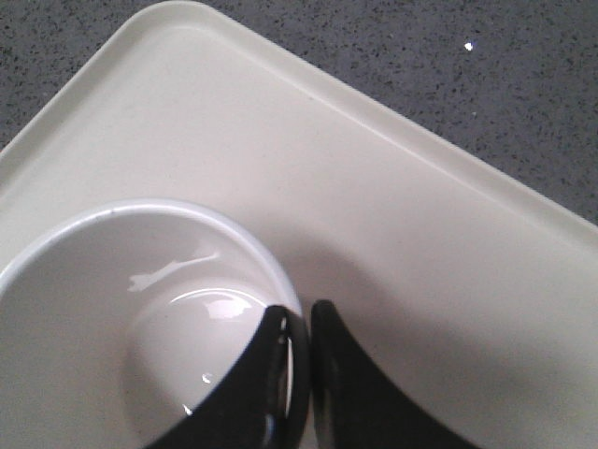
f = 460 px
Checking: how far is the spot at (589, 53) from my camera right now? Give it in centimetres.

24.4 centimetres

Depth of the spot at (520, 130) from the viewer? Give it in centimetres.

23.1 centimetres

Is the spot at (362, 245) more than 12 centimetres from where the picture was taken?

Yes

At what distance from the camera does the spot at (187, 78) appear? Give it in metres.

0.248 metres

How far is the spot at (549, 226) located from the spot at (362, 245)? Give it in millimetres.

85 millimetres

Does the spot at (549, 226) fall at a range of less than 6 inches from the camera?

No

